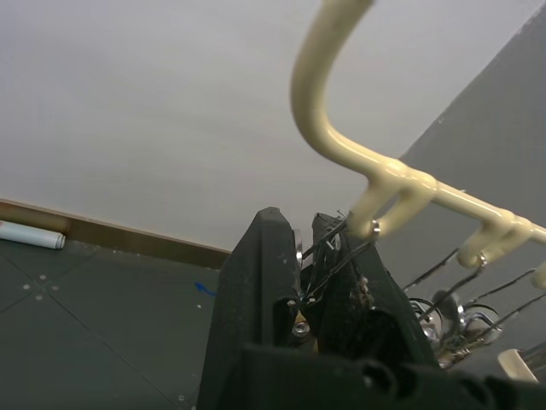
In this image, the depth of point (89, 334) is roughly 31 inches.
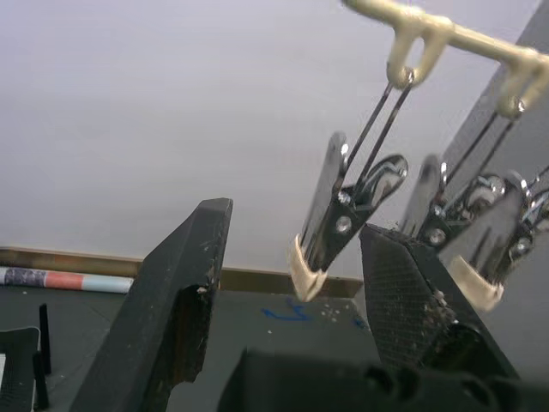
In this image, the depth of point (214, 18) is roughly 21 inches.
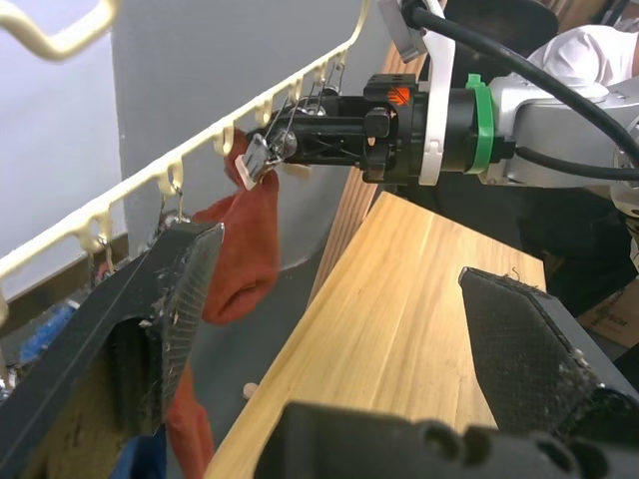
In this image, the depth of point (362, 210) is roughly 25 inches.
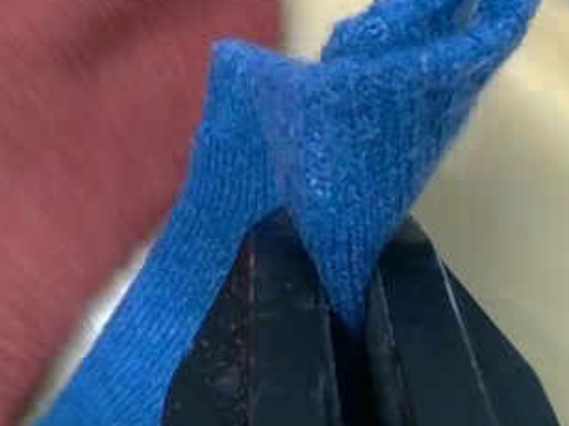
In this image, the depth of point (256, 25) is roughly 5 inches.
